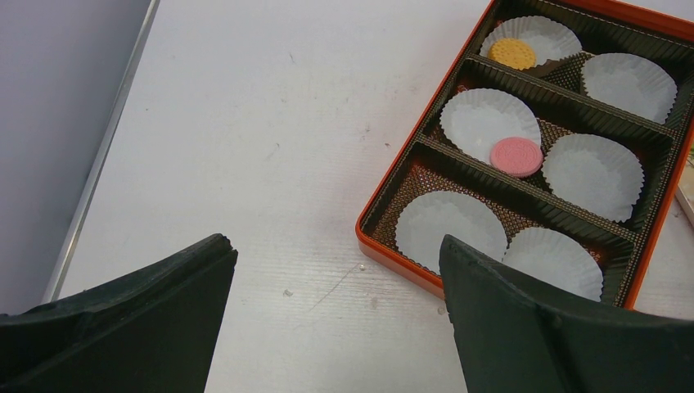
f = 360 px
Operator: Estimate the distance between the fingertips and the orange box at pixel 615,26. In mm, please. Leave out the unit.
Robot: 382
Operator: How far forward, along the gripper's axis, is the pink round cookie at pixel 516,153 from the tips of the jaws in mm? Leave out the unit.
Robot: 164
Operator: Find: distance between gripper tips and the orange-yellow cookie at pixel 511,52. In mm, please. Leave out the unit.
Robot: 331
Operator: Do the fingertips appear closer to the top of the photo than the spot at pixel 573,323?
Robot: yes
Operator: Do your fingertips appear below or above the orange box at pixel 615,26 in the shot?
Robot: below
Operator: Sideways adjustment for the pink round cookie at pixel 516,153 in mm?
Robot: right by 164
